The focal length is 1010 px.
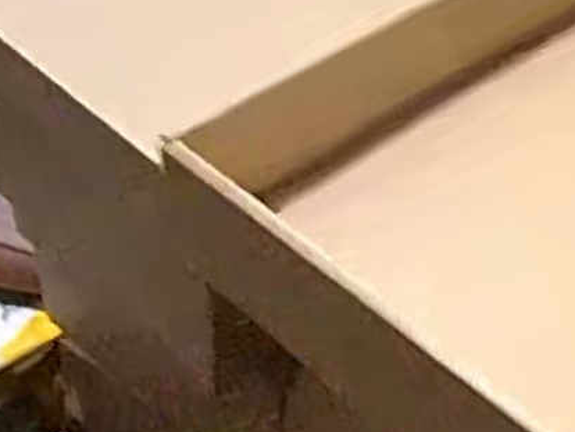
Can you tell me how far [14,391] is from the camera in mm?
626

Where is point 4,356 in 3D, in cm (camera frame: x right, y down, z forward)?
(-17.4, 8.6, 61.5)

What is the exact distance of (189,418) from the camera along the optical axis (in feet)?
2.207

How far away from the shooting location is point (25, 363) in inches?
24.26

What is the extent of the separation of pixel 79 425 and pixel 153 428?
0.052 meters

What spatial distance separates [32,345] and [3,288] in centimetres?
5.1

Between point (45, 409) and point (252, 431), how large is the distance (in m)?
0.138

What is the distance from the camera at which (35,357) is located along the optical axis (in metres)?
0.617

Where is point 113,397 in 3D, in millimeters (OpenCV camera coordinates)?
(-116, 121, 664)

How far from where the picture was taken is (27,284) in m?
0.640

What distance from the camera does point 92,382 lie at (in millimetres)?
655

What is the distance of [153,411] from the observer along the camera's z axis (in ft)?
2.197

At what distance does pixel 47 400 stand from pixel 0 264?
0.094m

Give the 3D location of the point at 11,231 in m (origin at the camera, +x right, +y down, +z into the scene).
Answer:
(-0.174, 0.010, 0.634)

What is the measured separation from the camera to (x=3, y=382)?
0.616 m

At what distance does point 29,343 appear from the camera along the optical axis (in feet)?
2.032
